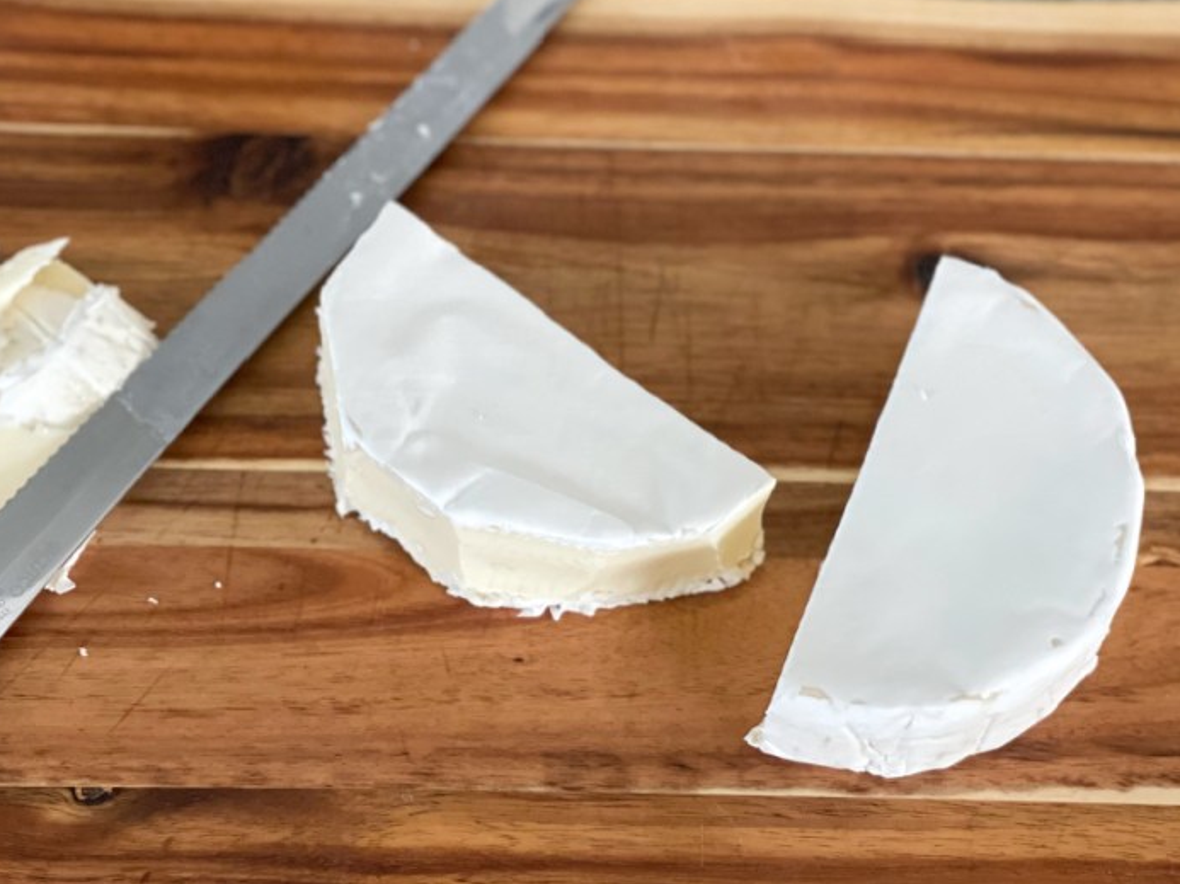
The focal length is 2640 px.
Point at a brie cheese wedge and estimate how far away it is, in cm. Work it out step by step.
Pixel: (968, 544)
Opposite edges: (877, 770), (1054, 321)
Size in the image = sqrt((1054 - 877)**2 + (770 - 321)**2) = 483 px
True size ~ 10.5 cm
Distance = focal length * true size / size in the image = 2640 * 10.5 / 483 = 57.4 cm
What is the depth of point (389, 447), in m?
0.577
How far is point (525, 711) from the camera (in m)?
0.576
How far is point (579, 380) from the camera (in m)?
0.594
